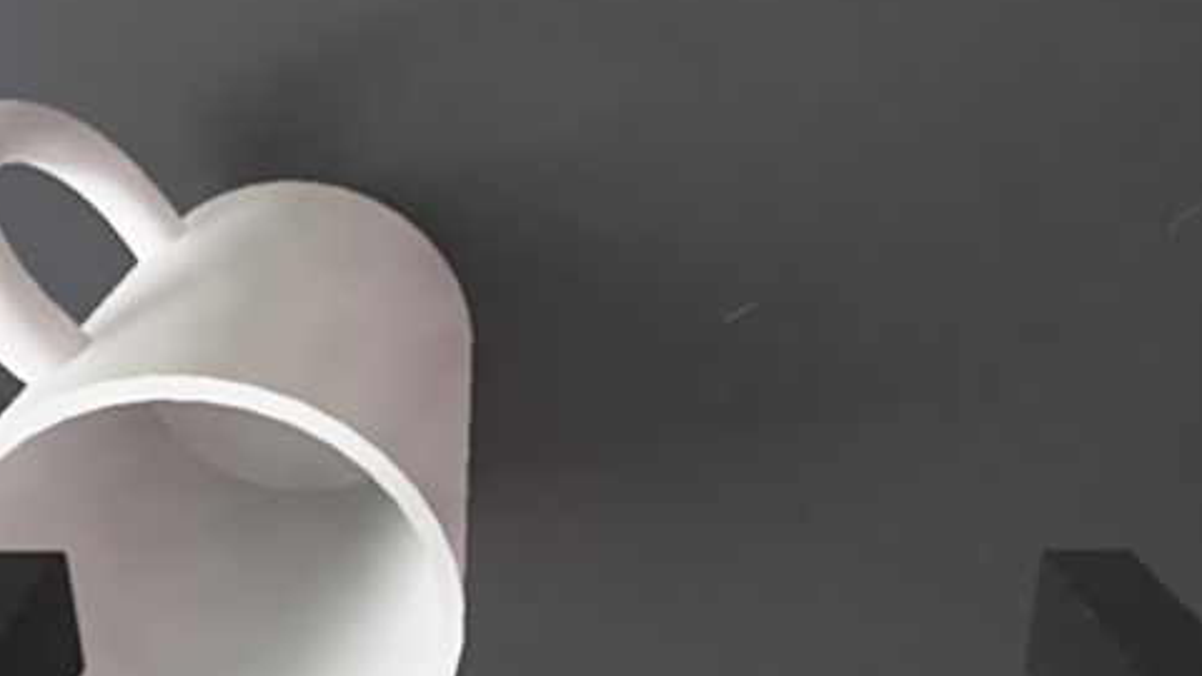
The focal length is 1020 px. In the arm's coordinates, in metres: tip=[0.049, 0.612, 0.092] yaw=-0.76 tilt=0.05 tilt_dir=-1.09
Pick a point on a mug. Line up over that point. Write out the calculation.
Mug: at (209, 509)
Where the gripper would land: (517, 245)
Gap right in the image ≈ -0.064 m
Gap up in the image ≈ -0.049 m
Image right, in the arm's axes = (cos(yaw), sin(yaw)) = (cos(-0.76), sin(-0.76)) = (0.725, -0.689)
Image up, in the arm's axes = (-sin(yaw), cos(yaw)) = (0.689, 0.725)
Move = gap right × image right + gap up × image up = -0.064 × (0.725, -0.689) + (-0.049) × (0.689, 0.725) = (-0.080, 0.009) m
Goal = tip + move = (0.049, 0.612) + (-0.080, 0.009) = (-0.031, 0.621) m
Distance to move = √((-0.080)² + 0.009²) = 0.081 m
Lined up before moving (within 0.02 m)? 0.081 ≥ 0.02, so no
